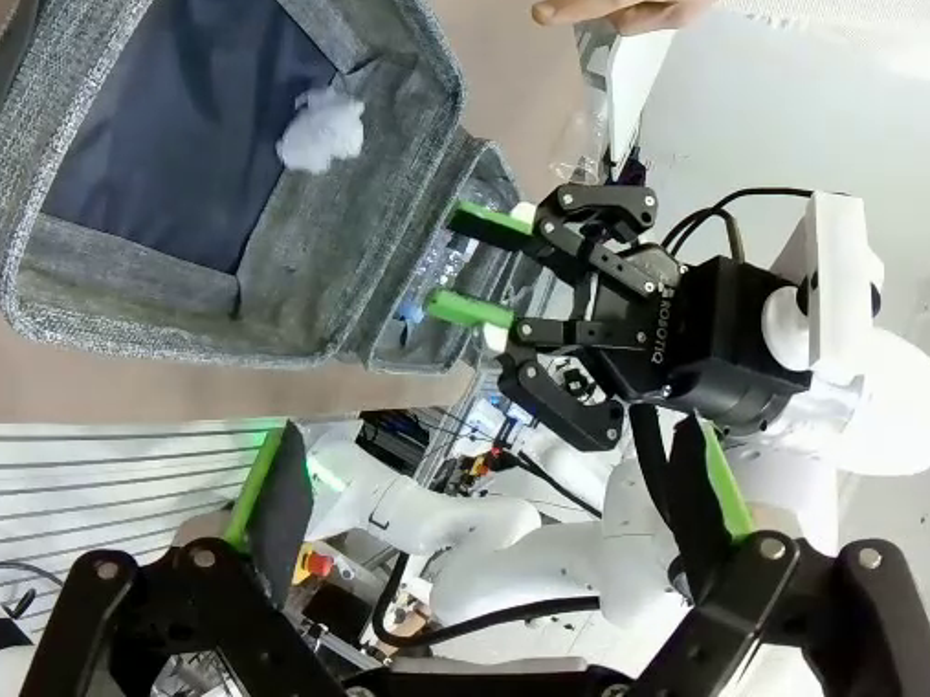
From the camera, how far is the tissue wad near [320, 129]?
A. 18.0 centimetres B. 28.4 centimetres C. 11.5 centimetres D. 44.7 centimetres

D.

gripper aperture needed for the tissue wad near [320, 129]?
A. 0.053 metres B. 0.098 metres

A.

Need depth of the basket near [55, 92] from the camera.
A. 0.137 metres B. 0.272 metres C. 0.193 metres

C.

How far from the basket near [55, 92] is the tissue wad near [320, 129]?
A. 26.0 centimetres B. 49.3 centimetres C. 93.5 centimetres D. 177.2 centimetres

A.

